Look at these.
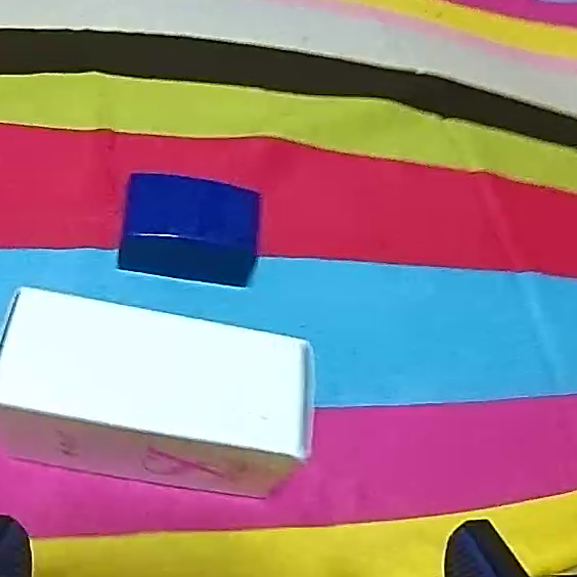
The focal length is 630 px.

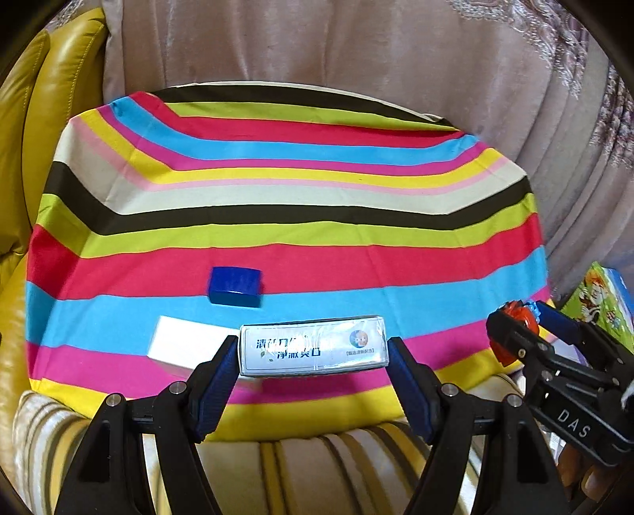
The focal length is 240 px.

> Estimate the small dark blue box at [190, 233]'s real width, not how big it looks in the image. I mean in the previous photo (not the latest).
5 cm
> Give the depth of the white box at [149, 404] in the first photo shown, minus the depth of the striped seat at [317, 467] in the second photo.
5 cm
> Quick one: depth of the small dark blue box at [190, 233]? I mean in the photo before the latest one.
21 cm
